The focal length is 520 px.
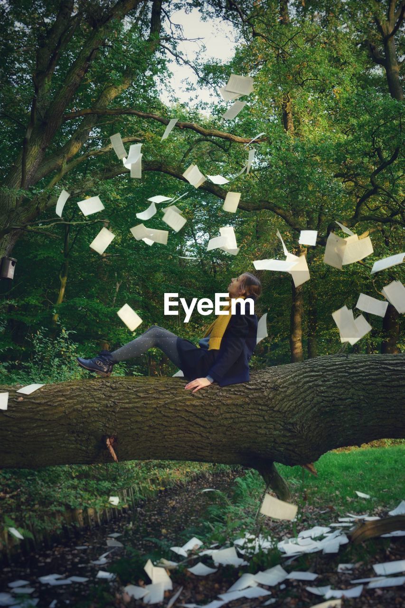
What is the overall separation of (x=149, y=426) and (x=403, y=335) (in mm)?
10329

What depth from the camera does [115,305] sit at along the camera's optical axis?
12.8 m

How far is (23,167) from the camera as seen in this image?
888cm

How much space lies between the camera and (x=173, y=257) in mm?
12891

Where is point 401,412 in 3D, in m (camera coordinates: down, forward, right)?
(0.77, 3.70, 1.41)

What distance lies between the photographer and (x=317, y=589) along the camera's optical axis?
105 inches

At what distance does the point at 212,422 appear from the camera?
348 centimetres

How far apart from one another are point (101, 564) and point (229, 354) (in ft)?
5.84

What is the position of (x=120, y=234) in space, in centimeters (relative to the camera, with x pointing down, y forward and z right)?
(-167, 1247, -196)

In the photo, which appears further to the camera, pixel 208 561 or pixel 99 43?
pixel 99 43

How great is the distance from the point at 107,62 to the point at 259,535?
7.85 metres

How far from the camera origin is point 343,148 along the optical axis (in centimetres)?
984

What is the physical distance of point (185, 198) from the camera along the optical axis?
1269 cm

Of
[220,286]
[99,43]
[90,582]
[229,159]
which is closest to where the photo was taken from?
[90,582]

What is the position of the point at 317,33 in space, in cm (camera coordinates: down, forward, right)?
(-638, 1230, 273)

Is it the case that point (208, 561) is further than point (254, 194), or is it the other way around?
point (254, 194)

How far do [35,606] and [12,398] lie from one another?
4.04ft

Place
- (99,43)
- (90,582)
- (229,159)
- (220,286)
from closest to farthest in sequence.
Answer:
(90,582)
(99,43)
(229,159)
(220,286)

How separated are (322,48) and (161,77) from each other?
14.8 ft

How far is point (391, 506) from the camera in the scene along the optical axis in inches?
179

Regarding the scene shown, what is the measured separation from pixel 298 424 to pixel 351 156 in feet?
24.9

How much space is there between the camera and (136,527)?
4742 mm
